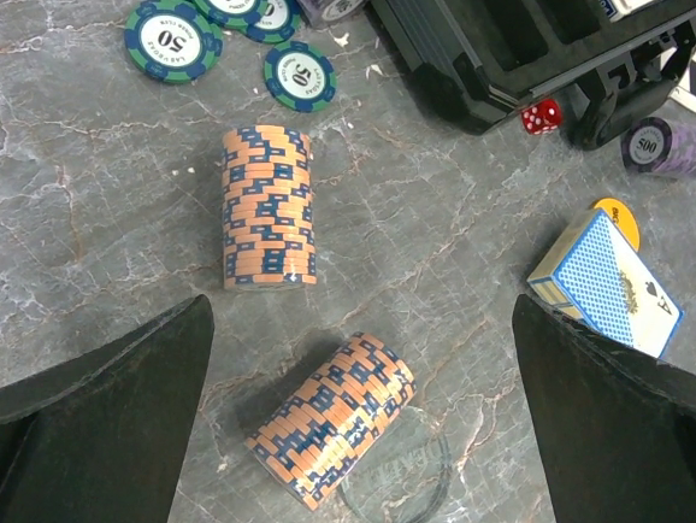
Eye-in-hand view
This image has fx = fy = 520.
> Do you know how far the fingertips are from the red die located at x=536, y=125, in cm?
24.0 centimeters
